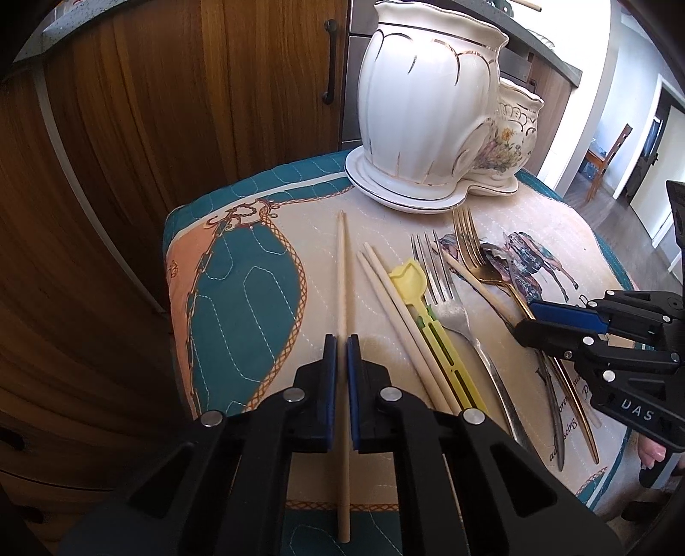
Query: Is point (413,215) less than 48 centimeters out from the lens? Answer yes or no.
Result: Yes.
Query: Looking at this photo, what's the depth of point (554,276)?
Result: 16.8 centimeters.
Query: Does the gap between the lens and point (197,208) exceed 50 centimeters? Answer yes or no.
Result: No.
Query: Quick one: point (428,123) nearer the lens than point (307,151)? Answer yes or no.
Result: Yes.
